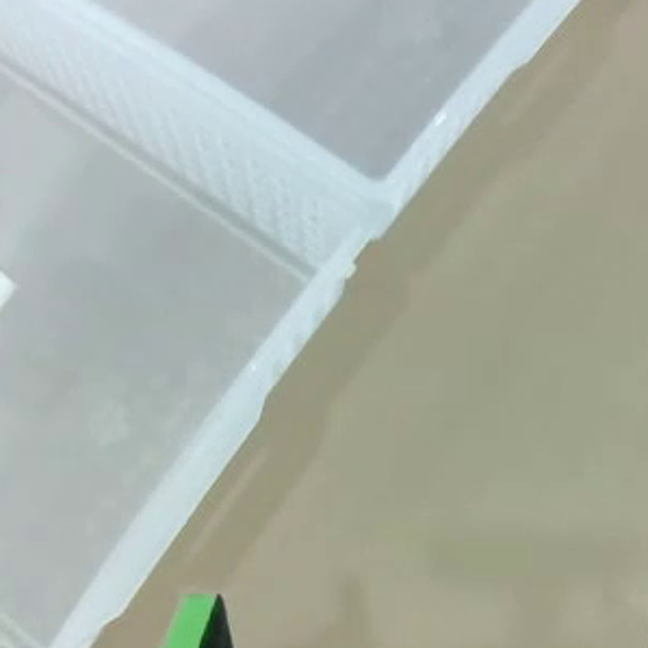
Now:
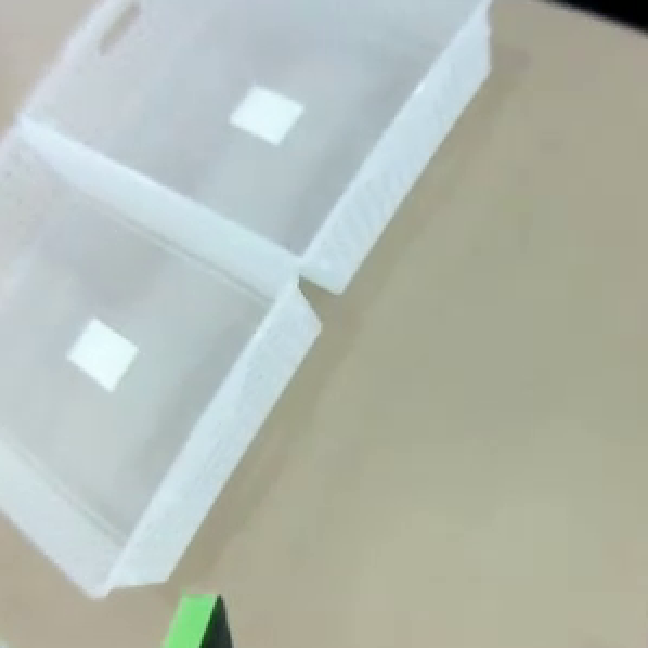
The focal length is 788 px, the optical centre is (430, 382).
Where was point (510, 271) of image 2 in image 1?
[635, 255]
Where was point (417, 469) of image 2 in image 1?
[489, 538]
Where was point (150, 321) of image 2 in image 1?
[45, 244]
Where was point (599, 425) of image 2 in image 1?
out of view
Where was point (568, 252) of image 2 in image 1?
out of view
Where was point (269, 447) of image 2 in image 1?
[247, 481]
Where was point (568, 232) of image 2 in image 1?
out of view
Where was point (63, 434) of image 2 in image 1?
out of view
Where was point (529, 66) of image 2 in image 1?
out of view
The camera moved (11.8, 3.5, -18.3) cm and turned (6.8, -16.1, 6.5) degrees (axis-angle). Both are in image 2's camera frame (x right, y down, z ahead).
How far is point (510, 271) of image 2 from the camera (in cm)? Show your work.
Same point in image 1: (635, 255)
Lens distortion: too large to triangulate
Depth by eye ≈ 47.0 cm
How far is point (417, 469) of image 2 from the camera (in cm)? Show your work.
Same point in image 1: (489, 538)
Lens distortion: small
Without the rotation = (489, 538) rotated by (-6.8, 16.1, -6.5) degrees = (754, 631)
Shift in x = 754 − 417 = 337 px
Pixels from centre = 754 − 430 = 324 px
Depth = (focal length × move right − pixels from centre × move ahead) ÷ shift = (788 × 11.8 − 324 × (-18.3)) ÷ 337 = (9298.4 − (-5929.2)) ÷ 337 = 15227.6 ÷ 337 = 45.2 cm
